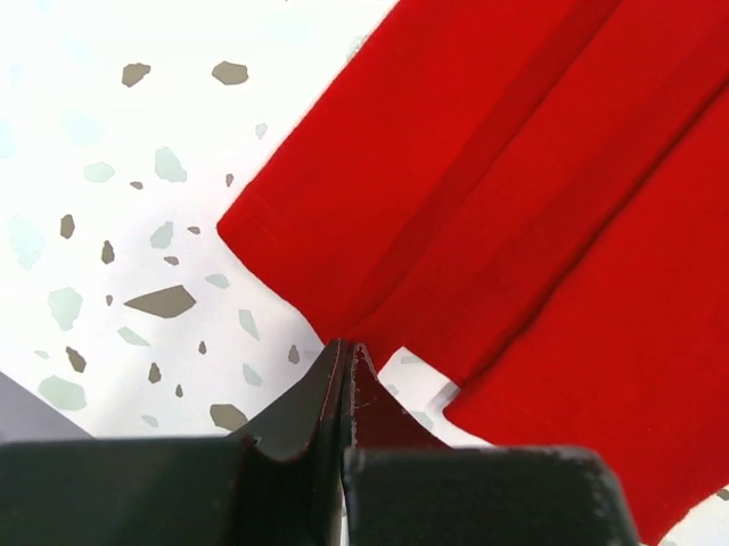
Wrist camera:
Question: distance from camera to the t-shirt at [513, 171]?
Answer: 6.3 inches.

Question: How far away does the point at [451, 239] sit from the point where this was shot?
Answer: 6.6 inches.

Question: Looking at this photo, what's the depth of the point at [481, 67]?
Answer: 6.0 inches.

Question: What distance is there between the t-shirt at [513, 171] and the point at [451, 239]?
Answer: 1.3 inches.

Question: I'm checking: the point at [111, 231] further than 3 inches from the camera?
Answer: Yes.

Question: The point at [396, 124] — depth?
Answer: 6.4 inches.

